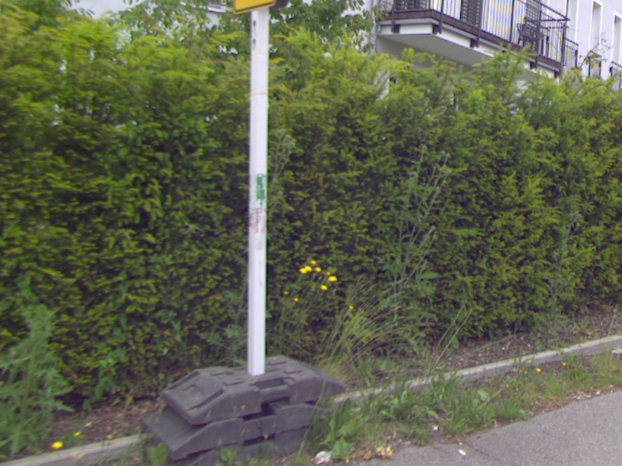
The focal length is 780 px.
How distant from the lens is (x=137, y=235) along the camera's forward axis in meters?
4.22

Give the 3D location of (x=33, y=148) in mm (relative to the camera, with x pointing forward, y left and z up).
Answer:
(4072, 1335, 407)

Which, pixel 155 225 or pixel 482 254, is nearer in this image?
pixel 155 225

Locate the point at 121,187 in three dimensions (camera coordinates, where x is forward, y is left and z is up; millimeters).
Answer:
(4081, 919, 223)

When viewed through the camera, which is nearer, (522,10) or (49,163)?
(49,163)

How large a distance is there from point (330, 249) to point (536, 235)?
1.62 meters

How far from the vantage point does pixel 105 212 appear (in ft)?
13.6

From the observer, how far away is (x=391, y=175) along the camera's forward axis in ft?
16.4

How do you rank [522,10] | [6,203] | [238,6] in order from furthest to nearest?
[522,10] → [238,6] → [6,203]

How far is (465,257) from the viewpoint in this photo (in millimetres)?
5420

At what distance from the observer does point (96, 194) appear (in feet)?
13.4

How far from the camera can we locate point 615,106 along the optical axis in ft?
20.7

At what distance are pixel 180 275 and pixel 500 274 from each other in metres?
2.26

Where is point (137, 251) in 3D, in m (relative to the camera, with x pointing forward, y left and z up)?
(4.23, 0.87, -0.09)

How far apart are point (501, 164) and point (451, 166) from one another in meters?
0.55

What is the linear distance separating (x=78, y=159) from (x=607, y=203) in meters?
3.99

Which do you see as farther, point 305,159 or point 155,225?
point 305,159

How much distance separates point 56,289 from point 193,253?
67 centimetres

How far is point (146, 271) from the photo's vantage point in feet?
14.0

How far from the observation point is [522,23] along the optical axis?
16099 millimetres

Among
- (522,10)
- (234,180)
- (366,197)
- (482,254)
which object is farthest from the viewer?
(522,10)

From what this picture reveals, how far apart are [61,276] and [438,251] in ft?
7.64

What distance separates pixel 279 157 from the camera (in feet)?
14.3
